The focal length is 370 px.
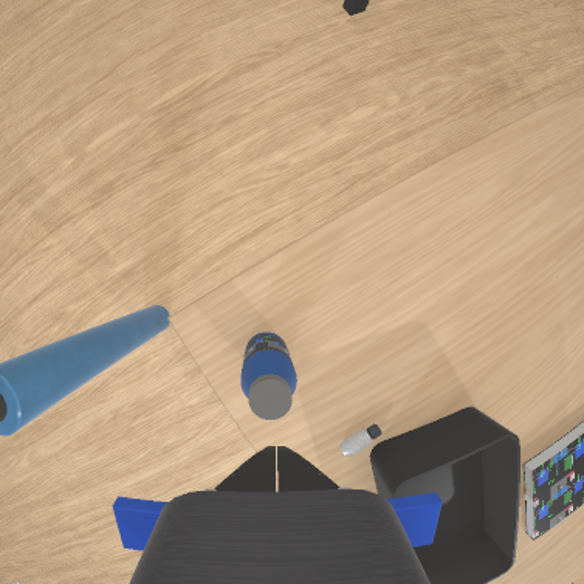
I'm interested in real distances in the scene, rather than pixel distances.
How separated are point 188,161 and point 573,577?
159.6 centimetres

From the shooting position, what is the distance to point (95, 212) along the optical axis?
1.126 meters

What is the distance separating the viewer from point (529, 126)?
40.0 cm

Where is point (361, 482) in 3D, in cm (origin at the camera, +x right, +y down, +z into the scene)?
(8.7, 23.3, 40.9)

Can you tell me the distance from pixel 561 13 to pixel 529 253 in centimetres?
205.7

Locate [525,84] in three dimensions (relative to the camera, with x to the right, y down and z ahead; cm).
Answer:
(103.7, -91.6, 123.3)

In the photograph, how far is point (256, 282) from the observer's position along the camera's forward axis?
1.255 feet

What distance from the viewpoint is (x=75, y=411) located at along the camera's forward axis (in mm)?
1160

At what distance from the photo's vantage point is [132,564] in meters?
1.218

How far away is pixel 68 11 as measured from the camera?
3.428 ft

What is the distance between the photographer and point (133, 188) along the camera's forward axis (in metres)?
1.133

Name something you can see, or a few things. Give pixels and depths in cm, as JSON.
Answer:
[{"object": "book", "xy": [577, 465], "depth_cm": 41.8}, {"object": "bin", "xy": [465, 494], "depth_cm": 42.2}, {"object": "bottle", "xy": [268, 366], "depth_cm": 27.1}, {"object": "plug", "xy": [360, 440], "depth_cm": 38.4}]

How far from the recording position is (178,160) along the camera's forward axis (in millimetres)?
1141
